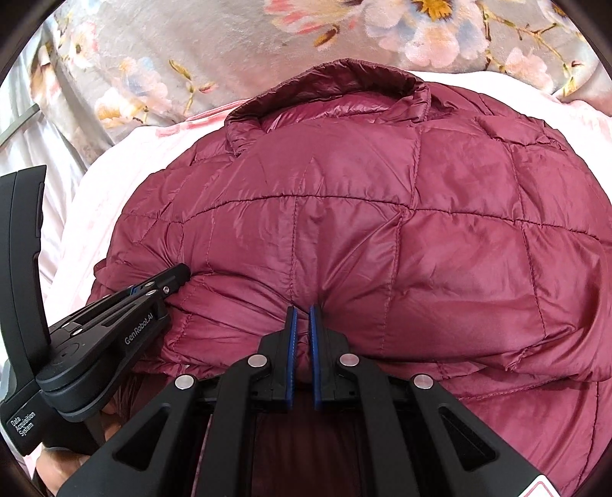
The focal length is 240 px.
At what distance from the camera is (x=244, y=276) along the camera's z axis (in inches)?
4.87

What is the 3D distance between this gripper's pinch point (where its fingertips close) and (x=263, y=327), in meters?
0.03

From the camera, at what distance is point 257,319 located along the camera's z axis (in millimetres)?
114

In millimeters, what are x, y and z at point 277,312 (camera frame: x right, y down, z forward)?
(-15, 27, 114)

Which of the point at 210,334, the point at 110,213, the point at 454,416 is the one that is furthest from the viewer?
the point at 110,213

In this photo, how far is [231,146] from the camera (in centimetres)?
24.2

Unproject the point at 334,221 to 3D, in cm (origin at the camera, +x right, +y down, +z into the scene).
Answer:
(1.3, -1.7, 11.3)

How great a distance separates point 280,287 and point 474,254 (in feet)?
0.31

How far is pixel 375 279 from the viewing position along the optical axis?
10.0 centimetres

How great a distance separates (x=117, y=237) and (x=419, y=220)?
0.27 m

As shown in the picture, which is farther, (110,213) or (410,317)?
(110,213)

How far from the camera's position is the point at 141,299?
0.11m

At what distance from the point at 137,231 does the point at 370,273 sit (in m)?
0.22

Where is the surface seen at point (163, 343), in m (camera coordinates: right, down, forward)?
(-0.086, 0.052, 0.116)

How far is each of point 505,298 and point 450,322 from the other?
0.03m

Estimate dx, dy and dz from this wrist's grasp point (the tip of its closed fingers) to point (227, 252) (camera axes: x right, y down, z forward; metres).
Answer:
(-0.047, -0.039, 0.002)

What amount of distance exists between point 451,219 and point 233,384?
117mm

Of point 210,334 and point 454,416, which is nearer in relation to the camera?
point 454,416

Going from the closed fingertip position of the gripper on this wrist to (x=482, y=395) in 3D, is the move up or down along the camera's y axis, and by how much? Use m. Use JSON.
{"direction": "down", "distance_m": 0.026}

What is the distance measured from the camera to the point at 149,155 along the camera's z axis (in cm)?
39.7

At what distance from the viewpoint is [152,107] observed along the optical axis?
390mm

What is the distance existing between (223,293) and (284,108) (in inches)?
9.34

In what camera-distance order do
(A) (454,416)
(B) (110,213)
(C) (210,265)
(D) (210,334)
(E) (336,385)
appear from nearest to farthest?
(A) (454,416)
(E) (336,385)
(D) (210,334)
(C) (210,265)
(B) (110,213)

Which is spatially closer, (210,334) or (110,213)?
(210,334)

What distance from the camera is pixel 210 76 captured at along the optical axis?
0.33 meters

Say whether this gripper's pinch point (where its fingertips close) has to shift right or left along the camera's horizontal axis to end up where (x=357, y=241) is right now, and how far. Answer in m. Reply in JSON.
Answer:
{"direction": "right", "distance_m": 0.022}

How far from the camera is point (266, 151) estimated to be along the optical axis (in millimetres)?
153
